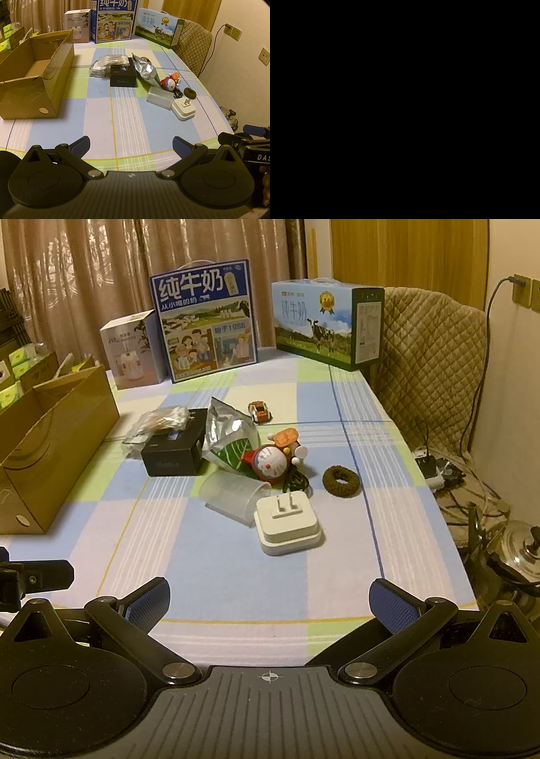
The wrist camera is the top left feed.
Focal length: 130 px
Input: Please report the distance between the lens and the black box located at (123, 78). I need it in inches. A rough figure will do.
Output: 15
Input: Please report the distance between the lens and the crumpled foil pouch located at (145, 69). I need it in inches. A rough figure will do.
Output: 16
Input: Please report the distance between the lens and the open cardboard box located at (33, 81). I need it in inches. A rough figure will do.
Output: 7
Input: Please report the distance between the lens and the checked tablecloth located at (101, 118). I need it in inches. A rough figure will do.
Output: 12
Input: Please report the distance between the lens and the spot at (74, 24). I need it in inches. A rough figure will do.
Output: 19
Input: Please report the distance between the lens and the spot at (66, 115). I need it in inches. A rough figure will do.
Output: 11
